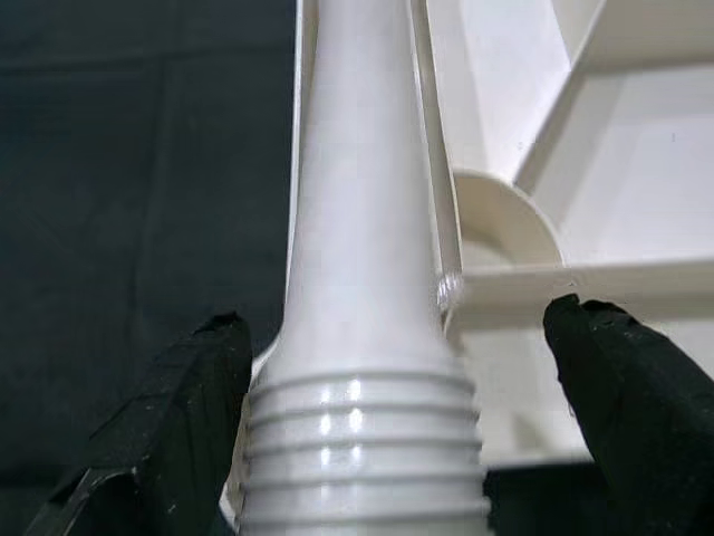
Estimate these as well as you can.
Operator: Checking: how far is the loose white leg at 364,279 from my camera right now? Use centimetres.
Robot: 8.7 cm.
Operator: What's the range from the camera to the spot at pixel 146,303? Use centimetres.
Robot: 18.7 cm.
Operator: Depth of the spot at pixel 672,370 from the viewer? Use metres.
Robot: 0.070 m.
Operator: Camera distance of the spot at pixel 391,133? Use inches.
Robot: 4.1 in.
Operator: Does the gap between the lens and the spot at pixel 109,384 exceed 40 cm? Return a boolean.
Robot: False
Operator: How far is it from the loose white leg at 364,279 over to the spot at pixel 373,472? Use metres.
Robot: 0.035 m.
